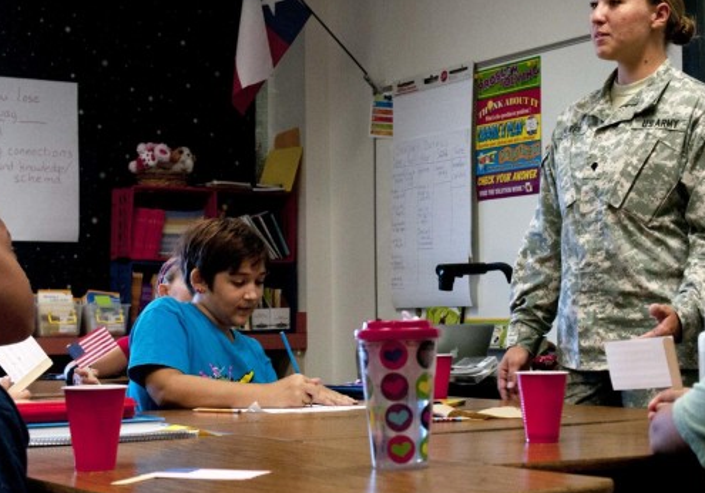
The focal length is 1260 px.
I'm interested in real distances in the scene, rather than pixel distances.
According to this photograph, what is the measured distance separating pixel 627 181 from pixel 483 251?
8.06ft

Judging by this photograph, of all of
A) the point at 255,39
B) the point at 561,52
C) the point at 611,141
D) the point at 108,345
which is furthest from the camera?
the point at 255,39

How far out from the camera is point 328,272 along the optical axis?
19.2ft

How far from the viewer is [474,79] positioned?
501 centimetres

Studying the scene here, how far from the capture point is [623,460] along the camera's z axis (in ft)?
5.15

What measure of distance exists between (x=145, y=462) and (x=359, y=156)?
414cm

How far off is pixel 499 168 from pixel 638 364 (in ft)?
10.2

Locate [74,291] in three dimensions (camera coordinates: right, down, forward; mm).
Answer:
(-1219, 197, 5587)

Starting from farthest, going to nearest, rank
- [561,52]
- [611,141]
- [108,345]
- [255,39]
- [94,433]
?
[255,39] → [561,52] → [108,345] → [611,141] → [94,433]

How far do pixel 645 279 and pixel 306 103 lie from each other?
350cm

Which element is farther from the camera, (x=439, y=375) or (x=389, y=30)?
(x=389, y=30)

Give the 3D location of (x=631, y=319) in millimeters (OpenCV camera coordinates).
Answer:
(556, 146, 2498)

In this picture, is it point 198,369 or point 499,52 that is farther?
point 499,52

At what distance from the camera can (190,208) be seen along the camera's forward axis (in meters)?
5.81

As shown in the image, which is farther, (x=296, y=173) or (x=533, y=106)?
(x=296, y=173)

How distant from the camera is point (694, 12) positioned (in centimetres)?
373

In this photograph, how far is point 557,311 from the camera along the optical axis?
274 cm

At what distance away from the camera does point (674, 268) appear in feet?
8.08

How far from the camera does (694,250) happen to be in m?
2.40

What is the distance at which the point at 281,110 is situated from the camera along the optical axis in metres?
6.01

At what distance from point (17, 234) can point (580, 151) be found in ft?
11.2

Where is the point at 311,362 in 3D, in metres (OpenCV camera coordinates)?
(-0.19, 0.54, 5.83)

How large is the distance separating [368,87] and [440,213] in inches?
32.2
